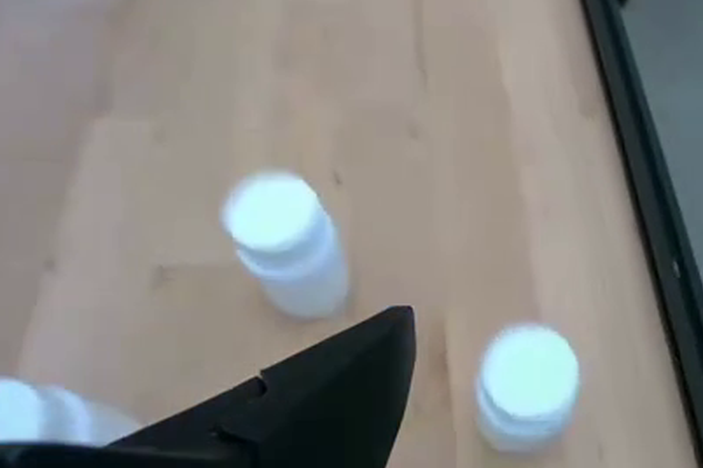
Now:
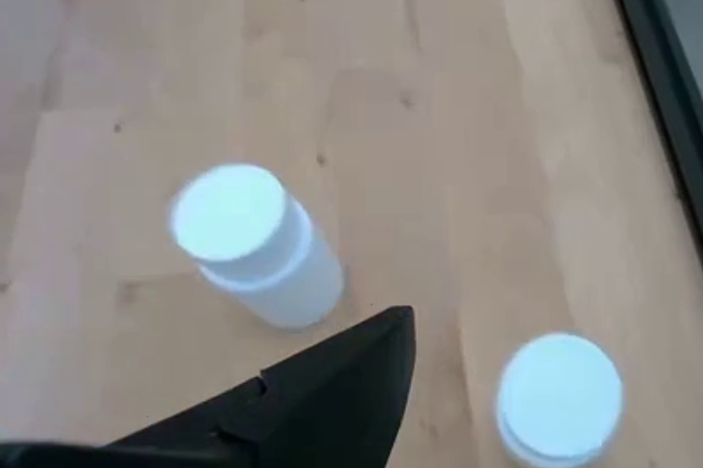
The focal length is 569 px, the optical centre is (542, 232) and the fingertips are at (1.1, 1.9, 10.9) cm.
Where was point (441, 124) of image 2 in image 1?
[441, 156]
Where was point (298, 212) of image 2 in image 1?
[323, 215]
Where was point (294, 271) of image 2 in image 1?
[317, 264]
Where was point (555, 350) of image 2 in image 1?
[528, 334]
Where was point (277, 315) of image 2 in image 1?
[293, 304]
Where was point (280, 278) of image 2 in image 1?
[305, 269]
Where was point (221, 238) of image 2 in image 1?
[263, 231]
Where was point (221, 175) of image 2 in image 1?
[264, 179]
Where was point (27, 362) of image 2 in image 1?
[68, 331]
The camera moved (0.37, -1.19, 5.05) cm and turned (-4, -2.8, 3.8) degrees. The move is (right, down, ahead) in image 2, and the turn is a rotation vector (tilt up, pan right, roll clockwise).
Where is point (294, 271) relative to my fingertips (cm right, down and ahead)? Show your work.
Same point in image 1: (317, 264)
Lens distortion: small
Corrected for the turn = (317, 264) rotated by (4, 2.8, -3.8) degrees = (350, 238)
Disparity in x = 350 − 294 = 56 px
Pixels from centre = 350 − 542 = -192 px
Depth = (focal length × move right − pixels from centre × move ahead) / disparity = (569 × 0.37 − (-192) × 5.05) / 56 = (210.53 − (-969.6)) / 56 = 1180.13 / 56 = 21.1 cm
Right of the camera = (x − centre x) × depth / focal length = (294 − 542) × 21.1 / 569 = -9.2 cm
Down from the camera = (y − centre y) × depth / focal length = (271 − 232) × 21.1 / 569 = 1.4 cm
Offset = (right, down, depth) − fingertips = (-9.2, 1.4, 21.1) − (1.1, 1.9, 10.9) = (-10.3, -0.5, 10.2) cm
Between the fingers? no
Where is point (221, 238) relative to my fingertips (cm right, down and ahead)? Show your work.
Same point in image 1: (263, 231)
Lens distortion: small
Corrected for the turn = (263, 231) rotated by (4, 2.8, -3.8) degrees = (296, 209)
Disparity in x = 296 − 221 = 75 px
Pixels from centre = 296 − 542 = -246 px
Depth = (focal length × move right − pixels from centre × move ahead) / disparity = (569 × 0.37 − (-246) × 5.05) / 75 = (210.53 − (-1242.3)) / 75 = 1452.83 / 75 = 19.4 cm
Right of the camera = (x − centre x) × depth / focal length = (221 − 542) × 19.4 / 569 = -10.9 cm
Down from the camera = (y − centre y) × depth / focal length = (238 − 232) × 19.4 / 569 = 0.2 cm
Offset = (right, down, depth) − fingertips = (-10.9, 0.2, 19.4) − (1.1, 1.9, 10.9) = (-12.0, -1.7, 8.5) cm
Between the fingers? no
